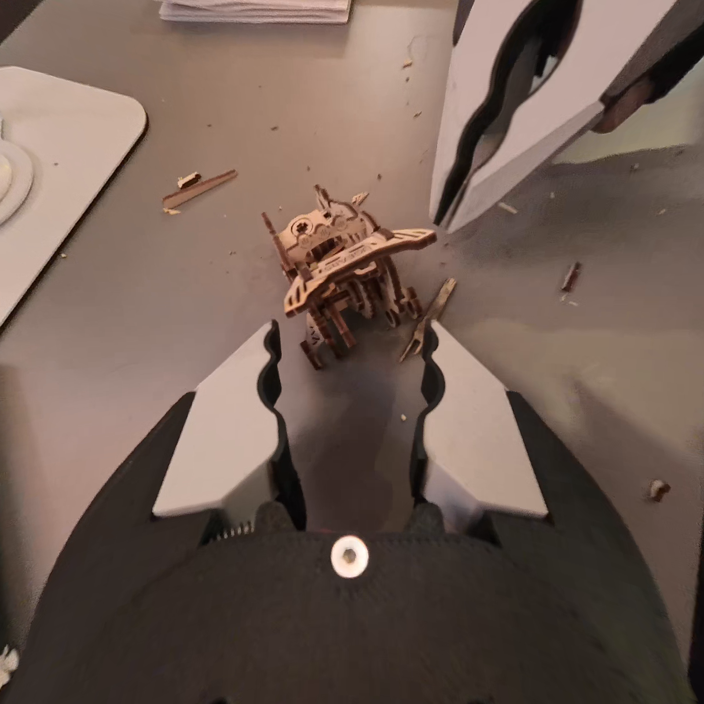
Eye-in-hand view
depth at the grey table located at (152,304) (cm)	18.3
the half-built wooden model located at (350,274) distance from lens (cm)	12.5
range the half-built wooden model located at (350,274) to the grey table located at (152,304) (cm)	13.6
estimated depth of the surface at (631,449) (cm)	14.5
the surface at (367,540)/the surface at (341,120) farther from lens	surface at (341,120)
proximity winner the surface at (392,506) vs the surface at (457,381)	surface at (457,381)
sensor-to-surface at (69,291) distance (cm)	18.9
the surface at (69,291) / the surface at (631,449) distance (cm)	33.2
